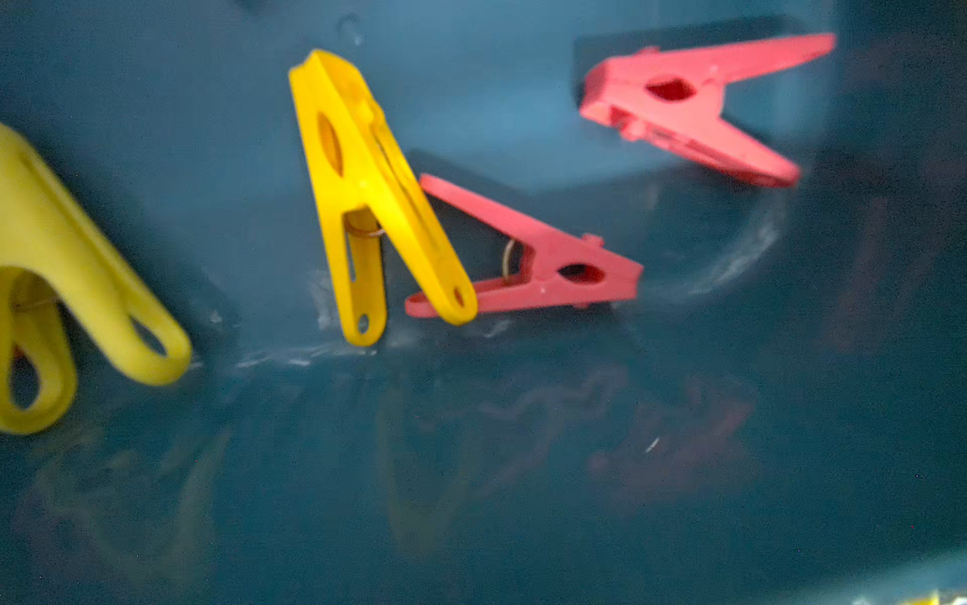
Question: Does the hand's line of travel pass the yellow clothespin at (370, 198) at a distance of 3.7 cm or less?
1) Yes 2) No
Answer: 2

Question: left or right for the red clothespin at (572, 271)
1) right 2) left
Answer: 1

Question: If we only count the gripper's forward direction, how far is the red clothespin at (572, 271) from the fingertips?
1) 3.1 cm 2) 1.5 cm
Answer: 2

